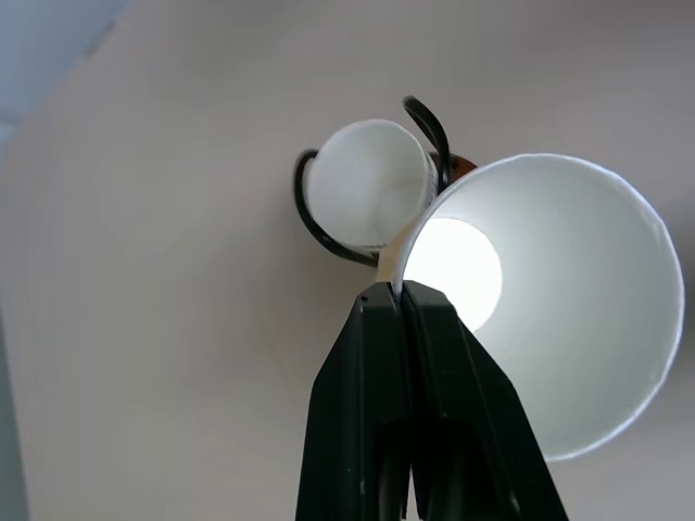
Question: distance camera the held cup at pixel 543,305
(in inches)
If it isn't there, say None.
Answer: 5.7 in

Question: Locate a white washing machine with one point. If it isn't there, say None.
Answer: None

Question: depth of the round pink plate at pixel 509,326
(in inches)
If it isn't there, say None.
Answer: None

